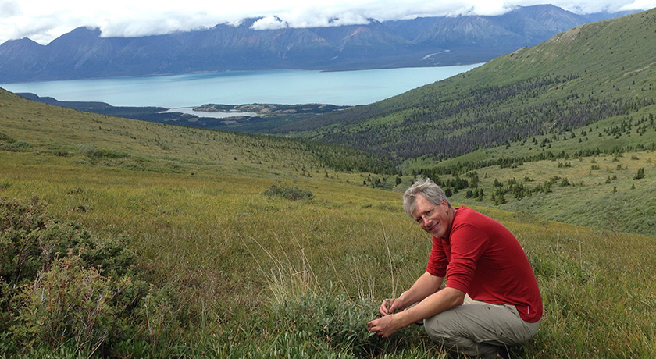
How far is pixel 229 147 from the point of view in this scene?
78.0m

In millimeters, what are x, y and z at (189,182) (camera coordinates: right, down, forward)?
(-9231, 182, 22766)

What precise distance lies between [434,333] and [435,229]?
108 centimetres

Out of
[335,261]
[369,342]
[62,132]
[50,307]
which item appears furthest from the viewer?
[62,132]

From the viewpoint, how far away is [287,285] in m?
4.57

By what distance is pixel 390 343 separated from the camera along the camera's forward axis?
3619 millimetres

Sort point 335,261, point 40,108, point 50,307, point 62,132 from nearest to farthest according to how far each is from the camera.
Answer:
point 50,307 → point 335,261 → point 62,132 → point 40,108

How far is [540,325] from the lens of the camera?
3959 millimetres

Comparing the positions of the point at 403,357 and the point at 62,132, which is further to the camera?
the point at 62,132

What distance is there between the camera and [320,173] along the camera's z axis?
76.5m

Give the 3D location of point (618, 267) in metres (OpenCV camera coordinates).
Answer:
(5.59, 1.69, 6.58)

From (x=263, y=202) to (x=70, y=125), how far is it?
5689cm

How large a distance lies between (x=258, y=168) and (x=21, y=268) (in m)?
49.3

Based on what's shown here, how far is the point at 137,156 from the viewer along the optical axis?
35031 millimetres

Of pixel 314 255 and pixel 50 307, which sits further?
pixel 314 255

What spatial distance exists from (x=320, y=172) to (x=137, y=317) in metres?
74.8

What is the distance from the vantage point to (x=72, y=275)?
3256 millimetres

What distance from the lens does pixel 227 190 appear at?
64.7 ft

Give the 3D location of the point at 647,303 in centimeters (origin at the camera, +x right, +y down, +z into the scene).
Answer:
(406, 158, 434)

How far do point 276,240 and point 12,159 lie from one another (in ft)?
78.5

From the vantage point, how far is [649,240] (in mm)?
13344

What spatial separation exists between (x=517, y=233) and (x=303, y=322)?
12829 mm
